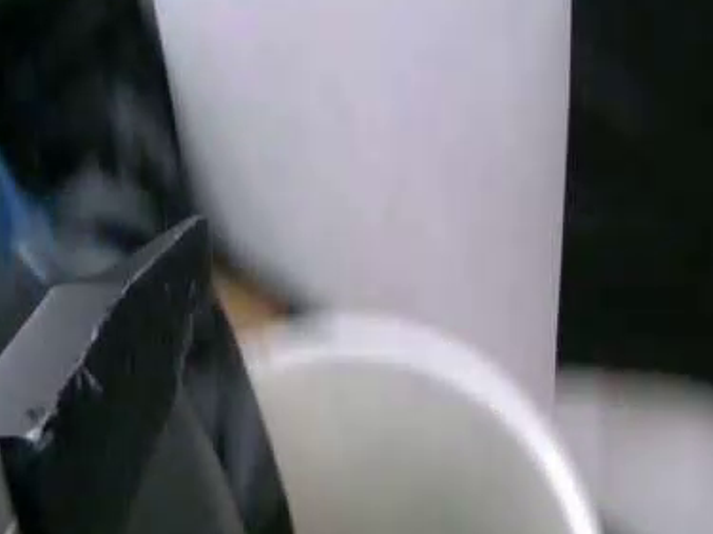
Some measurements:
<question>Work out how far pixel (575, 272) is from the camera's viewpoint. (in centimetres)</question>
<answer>39.3 cm or so.</answer>
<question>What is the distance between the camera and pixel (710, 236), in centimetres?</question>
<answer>About 32.6 cm from the camera.</answer>
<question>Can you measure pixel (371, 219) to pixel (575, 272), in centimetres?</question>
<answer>Approximately 24.5 cm.</answer>
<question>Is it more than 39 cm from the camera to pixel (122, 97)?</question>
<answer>Yes</answer>
